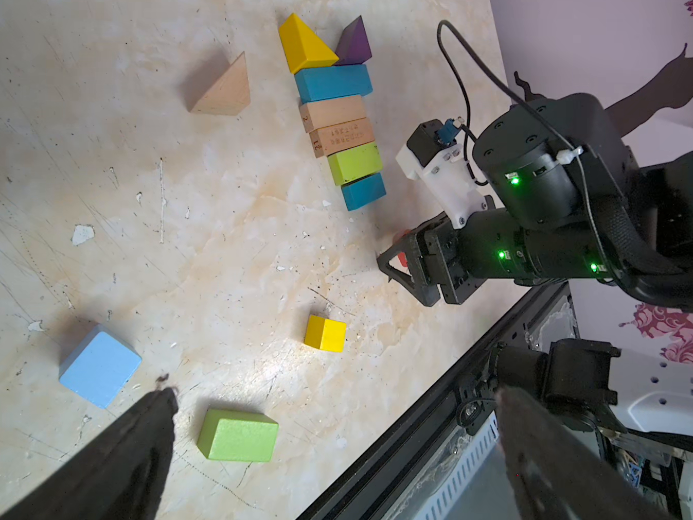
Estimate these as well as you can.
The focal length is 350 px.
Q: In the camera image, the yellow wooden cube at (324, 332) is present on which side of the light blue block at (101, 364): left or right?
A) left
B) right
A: B
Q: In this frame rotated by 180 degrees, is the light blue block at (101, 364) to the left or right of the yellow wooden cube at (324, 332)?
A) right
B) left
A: A
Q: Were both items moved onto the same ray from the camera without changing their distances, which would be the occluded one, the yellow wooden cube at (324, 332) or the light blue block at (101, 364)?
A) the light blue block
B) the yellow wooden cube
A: B
